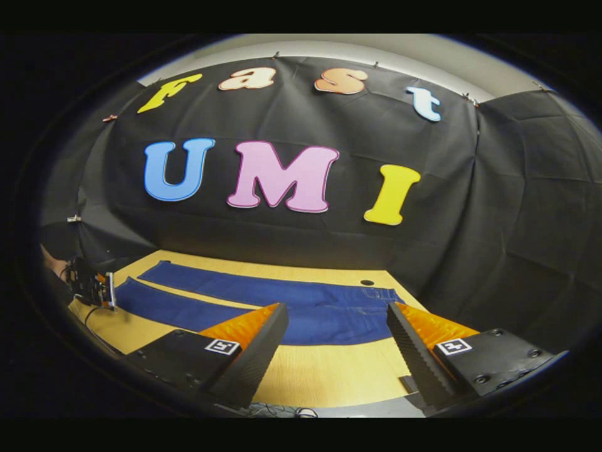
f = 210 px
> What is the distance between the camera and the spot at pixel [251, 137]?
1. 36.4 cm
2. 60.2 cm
2. 60.2 cm
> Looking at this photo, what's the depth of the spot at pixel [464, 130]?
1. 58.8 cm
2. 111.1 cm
1. 58.8 cm
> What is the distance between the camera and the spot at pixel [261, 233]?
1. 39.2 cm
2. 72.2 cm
2. 72.2 cm
